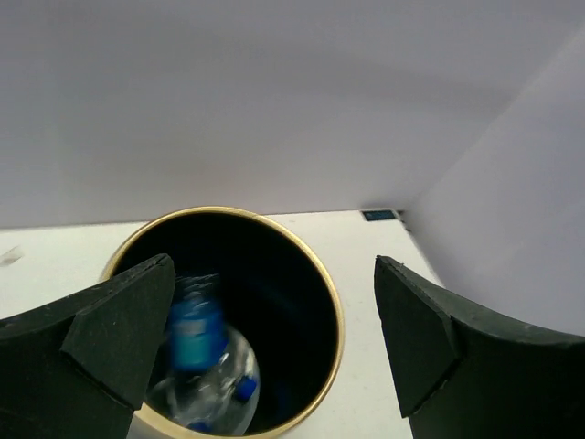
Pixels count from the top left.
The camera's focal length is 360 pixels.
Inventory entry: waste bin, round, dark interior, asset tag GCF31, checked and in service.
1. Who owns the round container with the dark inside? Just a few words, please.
Can't tell from the photo.
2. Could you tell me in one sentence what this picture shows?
Two black gripper fingers are above a round, dark-lined container holding clear plastic bottles with blue parts, on a white surface near pale grey walls.
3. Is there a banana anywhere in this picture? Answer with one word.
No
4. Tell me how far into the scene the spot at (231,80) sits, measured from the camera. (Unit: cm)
49.4
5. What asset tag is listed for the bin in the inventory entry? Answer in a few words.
GCF31
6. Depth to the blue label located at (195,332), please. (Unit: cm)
42.6
